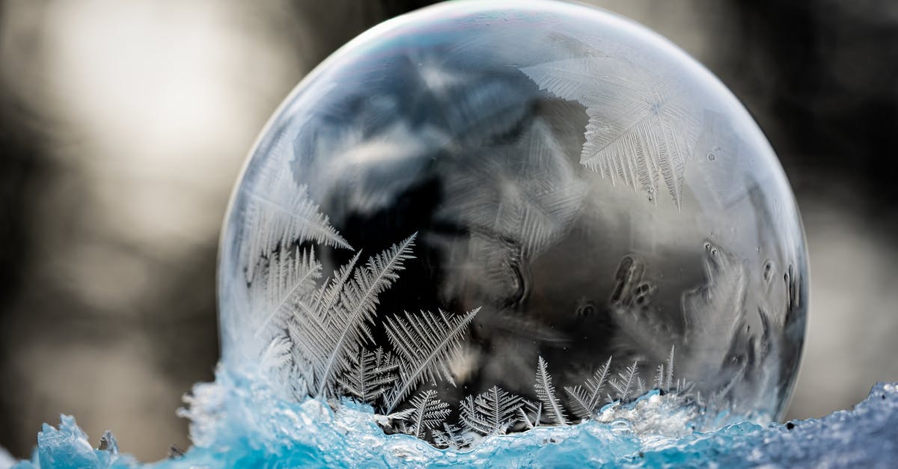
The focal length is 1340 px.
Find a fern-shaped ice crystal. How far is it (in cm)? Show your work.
Pixel: (625, 121)
Edge pixels: (547, 62), (683, 172)
Span in the image = sqrt((683 - 547)^2 + (172 - 62)^2) = 175 px
Real span ≈ 1.6 cm
Distance = focal length * real span / span in the image = 1340 * 1.6 / 175 = 12.3 cm
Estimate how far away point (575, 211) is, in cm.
11.8
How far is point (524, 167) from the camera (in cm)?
11.8
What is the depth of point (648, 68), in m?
0.13
